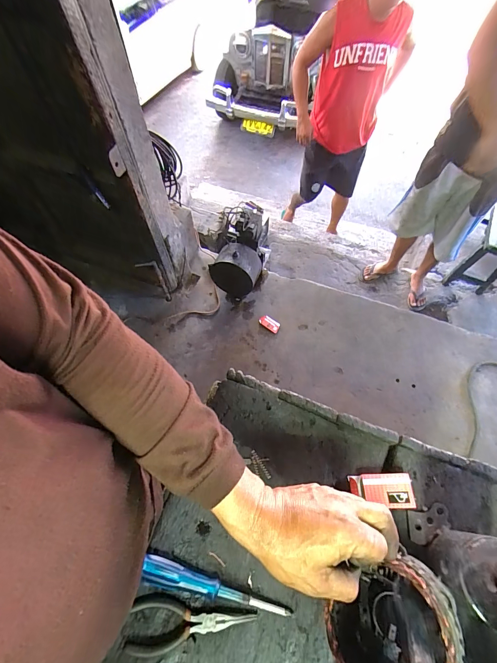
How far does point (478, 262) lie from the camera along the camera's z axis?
1730mm

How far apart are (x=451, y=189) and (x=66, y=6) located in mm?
1394

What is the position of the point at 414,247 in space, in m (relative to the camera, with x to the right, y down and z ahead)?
(1.199, -0.605, 2.278)

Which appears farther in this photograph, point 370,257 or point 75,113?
point 370,257

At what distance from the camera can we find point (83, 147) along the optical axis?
100.2cm

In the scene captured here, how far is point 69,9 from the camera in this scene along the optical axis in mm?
696

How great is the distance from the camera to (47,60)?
2.654 feet

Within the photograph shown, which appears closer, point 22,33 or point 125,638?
point 125,638

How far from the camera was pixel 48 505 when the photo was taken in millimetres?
214

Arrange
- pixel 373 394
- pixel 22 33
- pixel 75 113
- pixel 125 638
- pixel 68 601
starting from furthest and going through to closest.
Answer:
pixel 373 394 > pixel 75 113 > pixel 22 33 > pixel 125 638 > pixel 68 601

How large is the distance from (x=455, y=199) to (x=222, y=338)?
1.164m

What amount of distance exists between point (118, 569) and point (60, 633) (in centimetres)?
5.5

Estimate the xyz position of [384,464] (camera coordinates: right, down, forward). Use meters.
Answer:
(0.199, 0.195, 0.464)

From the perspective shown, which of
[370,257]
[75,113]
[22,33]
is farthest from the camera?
[370,257]

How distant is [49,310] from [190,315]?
132.1 cm

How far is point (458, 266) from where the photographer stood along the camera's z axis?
6.171ft

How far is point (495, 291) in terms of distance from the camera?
1.857 m

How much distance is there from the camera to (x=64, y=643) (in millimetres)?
205

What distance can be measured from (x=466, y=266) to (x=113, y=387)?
2081mm

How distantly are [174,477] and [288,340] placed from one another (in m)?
1.230

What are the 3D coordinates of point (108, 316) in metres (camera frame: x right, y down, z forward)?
(-0.131, -0.014, 0.297)

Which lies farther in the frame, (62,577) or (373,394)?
(373,394)

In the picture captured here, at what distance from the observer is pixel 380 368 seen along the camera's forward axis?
1397 millimetres
